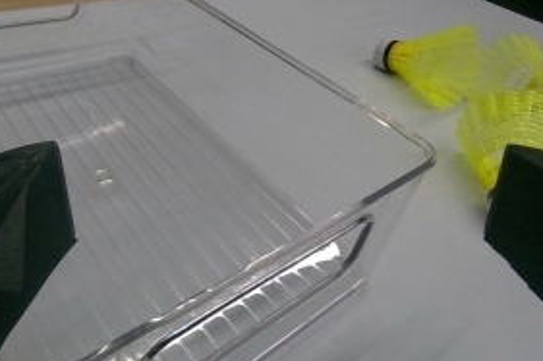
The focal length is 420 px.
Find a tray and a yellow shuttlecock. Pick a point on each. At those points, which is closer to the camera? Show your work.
Tray: pixel (242, 174), depth ~ 24.7 cm
Yellow shuttlecock: pixel (433, 60), depth ~ 33.6 cm
Comparison: 24.7 < 33.6
Closer to the camera: tray
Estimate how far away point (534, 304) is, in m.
0.21
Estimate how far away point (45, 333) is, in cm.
16.1
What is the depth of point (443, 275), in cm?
21.2
